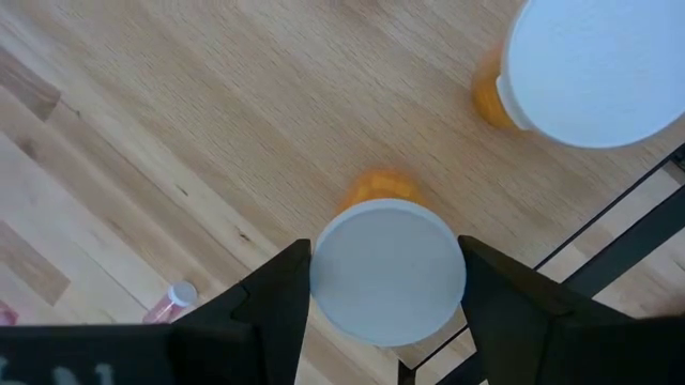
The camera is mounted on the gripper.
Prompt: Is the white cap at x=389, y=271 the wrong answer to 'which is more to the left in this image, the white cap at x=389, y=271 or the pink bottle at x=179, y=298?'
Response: Yes

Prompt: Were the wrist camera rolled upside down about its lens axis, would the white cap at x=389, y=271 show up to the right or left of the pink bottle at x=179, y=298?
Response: Left

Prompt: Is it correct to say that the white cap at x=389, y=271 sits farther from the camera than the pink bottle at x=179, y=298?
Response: No

